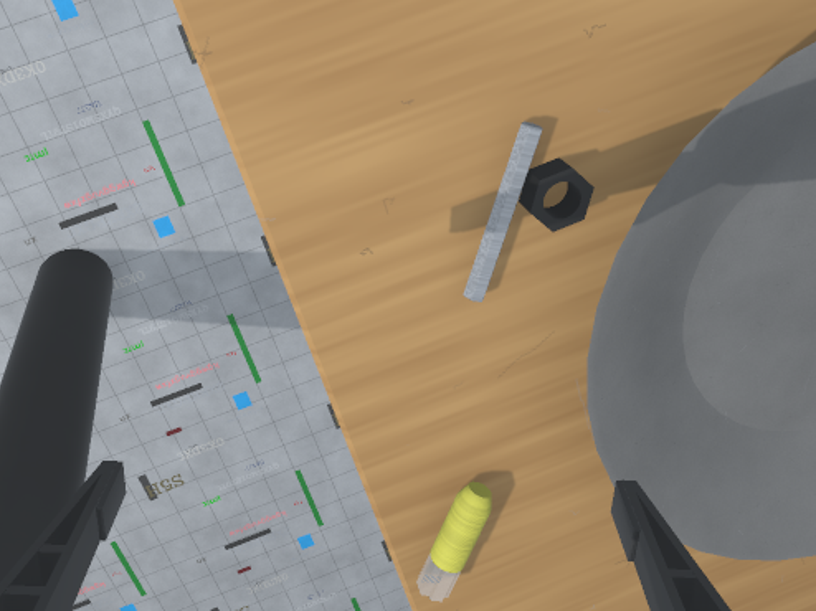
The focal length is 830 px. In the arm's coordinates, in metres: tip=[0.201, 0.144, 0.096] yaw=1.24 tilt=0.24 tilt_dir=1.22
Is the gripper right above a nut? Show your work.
Nut: pixel (570, 202)
Spot straight below the gripper: (303, 281)
Gap right in the image ≈ 0.087 m
Gap up in the image ≈ 0.025 m
Image right, in the arm's axes = (cos(yaw), sin(yaw)) = (cos(1.24), sin(1.24)) = (0.325, 0.946)
Image up, in the arm's axes = (-sin(yaw), cos(yaw)) = (-0.946, 0.325)
Move = gap right × image right + gap up × image up = 0.087 × (0.325, 0.946) + 0.025 × (-0.946, 0.325) = (0.005, 0.090) m
Target = tip + move = (0.201, 0.144) + (0.005, 0.090) = (0.206, 0.234) m
Distance to move = √(0.005² + 0.090²) = 0.090 m
Lined up (within 0.02 m)? 0.090 ≥ 0.02, so no
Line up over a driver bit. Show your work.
Driver bit: pixel (502, 210)
Spot straight below the gripper: (303, 281)
Gap right in the image ≈ 0.063 m
Gap up in the image ≈ 0.024 m
Image right, in the arm's axes = (cos(yaw), sin(yaw)) = (cos(1.24), sin(1.24)) = (0.325, 0.946)
Image up, in the arm's axes = (-sin(yaw), cos(yaw)) = (-0.946, 0.325)
Move = gap right × image right + gap up × image up = 0.063 × (0.325, 0.946) + 0.024 × (-0.946, 0.325) = (-0.002, 0.067) m
Target = tip + move = (0.201, 0.144) + (-0.002, 0.067) = (0.199, 0.211) m
Distance to move = √((-0.002)² + 0.067²) = 0.067 m
Lined up to begin with (within 0.02 m)? 0.067 ≥ 0.02, so no
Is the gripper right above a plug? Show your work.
Plug: pixel (455, 540)
Spot straight below the gripper: (303, 281)
Gap right in the image ≈ 0.054 m
Gap up in the image ≈ -0.105 m
Image right, in the arm's axes = (cos(yaw), sin(yaw)) = (cos(1.24), sin(1.24)) = (0.325, 0.946)
Image up, in the arm's axes = (-sin(yaw), cos(yaw)) = (-0.946, 0.325)
Move = gap right × image right + gap up × image up = 0.054 × (0.325, 0.946) + (-0.105) × (-0.946, 0.325) = (0.117, 0.017) m
Target = tip + move = (0.201, 0.144) + (0.117, 0.017) = (0.318, 0.161) m
Distance to move = √(0.117² + 0.017²) = 0.118 m
Lined up (within 0.02 m)? 0.118 ≥ 0.02, so no
